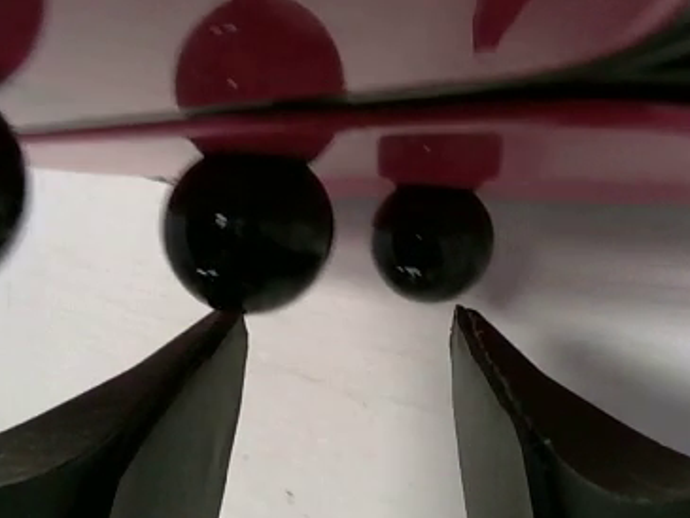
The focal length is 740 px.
What's the left-right separation from the fingertips to the black knob at pixel (250,225)? Use a full sentence.
Answer:
The sideways correction needed to align the end effector with the black knob at pixel (250,225) is 15mm to the left.
Checking: how far is the black knob at pixel (250,225) from my camera right now? Use a full sentence.
Answer:
Seen from the camera, the black knob at pixel (250,225) lies at a depth of 121mm.
